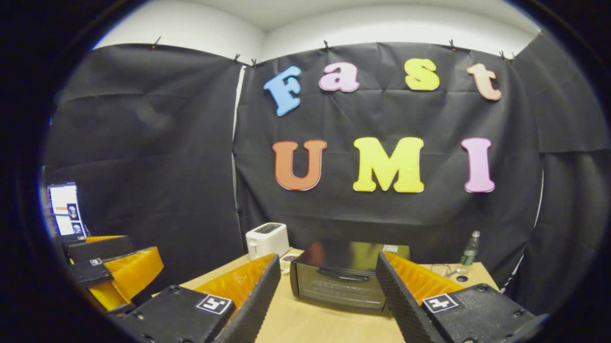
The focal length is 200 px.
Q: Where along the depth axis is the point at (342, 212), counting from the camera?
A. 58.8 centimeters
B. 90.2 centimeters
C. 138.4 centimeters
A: B
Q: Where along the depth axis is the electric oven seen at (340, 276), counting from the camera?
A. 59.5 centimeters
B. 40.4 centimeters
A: B
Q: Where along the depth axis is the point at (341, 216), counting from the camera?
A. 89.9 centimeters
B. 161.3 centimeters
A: A
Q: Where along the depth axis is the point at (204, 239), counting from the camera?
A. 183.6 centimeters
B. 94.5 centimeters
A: B
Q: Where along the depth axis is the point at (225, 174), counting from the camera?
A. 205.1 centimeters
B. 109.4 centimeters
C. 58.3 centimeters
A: B
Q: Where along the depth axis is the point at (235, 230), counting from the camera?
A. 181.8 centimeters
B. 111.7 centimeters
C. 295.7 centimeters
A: B
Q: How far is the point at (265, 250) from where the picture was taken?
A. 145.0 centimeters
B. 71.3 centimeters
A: B
